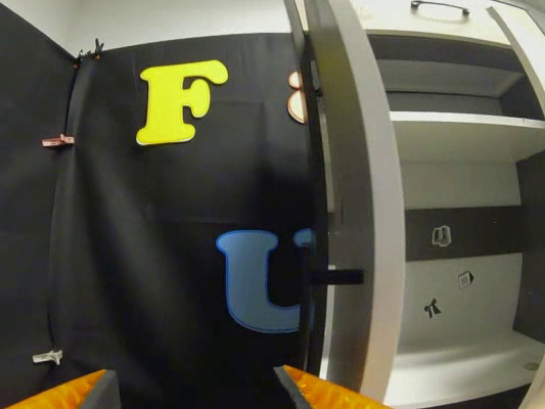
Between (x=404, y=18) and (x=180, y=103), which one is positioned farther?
(x=180, y=103)

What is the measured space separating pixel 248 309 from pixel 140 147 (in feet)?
2.06

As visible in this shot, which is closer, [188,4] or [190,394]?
[190,394]

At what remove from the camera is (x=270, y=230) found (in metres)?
0.88

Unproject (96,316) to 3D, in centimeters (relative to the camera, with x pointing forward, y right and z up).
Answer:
(80.3, -50.1, -37.7)

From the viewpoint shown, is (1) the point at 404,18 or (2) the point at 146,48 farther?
(2) the point at 146,48

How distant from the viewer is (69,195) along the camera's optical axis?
0.84 meters

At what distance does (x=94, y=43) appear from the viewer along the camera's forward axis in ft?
3.33

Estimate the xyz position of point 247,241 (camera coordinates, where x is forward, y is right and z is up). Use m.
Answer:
(0.878, -0.065, -0.114)

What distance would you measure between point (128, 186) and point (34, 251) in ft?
1.16

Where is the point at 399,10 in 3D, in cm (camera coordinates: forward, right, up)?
(43.3, 23.9, 36.4)

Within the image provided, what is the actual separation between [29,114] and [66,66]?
32.0cm

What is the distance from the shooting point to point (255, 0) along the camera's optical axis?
112.6 cm

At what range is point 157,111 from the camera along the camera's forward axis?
934 mm

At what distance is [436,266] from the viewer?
630mm

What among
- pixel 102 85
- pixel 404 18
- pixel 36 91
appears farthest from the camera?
pixel 102 85

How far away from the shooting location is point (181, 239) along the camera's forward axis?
875mm

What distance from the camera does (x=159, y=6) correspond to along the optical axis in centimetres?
114.7

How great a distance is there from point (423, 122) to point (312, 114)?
182mm

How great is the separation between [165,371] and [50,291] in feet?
1.43

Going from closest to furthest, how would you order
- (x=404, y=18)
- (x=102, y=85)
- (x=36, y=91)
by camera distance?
(x=404, y=18) → (x=36, y=91) → (x=102, y=85)

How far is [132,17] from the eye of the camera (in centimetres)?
113.6

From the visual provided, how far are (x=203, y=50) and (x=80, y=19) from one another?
0.80 metres
